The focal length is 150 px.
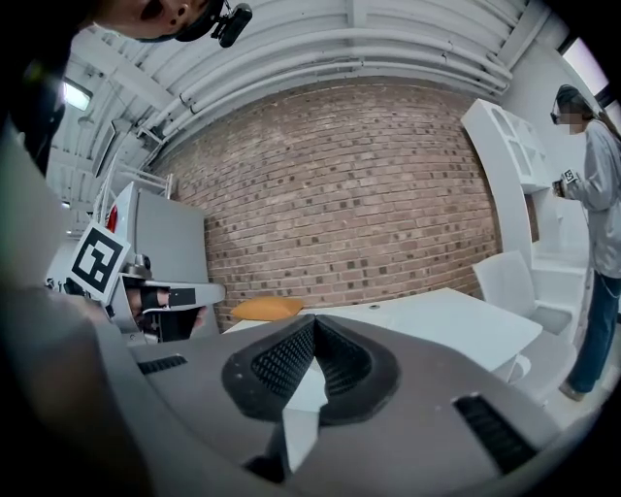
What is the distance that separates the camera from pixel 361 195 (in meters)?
0.821

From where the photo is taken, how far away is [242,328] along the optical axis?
0.631 m

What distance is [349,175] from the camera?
0.836 meters

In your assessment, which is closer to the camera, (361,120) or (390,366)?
(390,366)

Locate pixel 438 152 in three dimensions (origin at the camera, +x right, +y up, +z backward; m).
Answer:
(0.867, 0.640, -0.736)

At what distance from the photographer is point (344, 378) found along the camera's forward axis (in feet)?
0.223

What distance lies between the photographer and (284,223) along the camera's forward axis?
35.10 inches

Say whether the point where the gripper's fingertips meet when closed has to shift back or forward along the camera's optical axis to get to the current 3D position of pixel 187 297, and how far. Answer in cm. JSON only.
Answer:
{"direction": "forward", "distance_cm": 2.3}

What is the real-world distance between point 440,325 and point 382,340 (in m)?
0.591

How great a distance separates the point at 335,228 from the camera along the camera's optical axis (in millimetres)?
840

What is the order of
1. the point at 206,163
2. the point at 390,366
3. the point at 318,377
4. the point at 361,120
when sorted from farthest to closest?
the point at 206,163 → the point at 361,120 → the point at 318,377 → the point at 390,366

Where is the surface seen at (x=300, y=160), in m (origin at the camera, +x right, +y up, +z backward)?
(-0.091, 0.557, -0.892)

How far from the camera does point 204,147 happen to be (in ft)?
3.506

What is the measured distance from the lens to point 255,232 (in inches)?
36.36

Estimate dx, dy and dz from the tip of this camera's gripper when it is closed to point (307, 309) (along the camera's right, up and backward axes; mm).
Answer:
(-35, -339, -733)

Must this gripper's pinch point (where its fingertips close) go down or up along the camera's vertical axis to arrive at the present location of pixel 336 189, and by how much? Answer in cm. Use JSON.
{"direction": "up", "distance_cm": 38.3}

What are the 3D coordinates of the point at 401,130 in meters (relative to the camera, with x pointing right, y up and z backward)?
(0.614, 0.803, -0.784)

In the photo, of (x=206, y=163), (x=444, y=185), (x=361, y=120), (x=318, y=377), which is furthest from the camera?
(x=206, y=163)

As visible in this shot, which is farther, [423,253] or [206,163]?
[206,163]

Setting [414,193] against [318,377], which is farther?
[414,193]

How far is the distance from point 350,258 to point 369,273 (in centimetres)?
13.6

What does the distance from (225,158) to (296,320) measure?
1.388 metres

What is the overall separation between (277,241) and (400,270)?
2.493 ft

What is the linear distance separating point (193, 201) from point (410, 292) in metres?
1.785

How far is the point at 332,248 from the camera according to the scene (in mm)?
838

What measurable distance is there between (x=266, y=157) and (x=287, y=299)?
960mm

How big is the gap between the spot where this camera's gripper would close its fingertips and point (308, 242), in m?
0.760
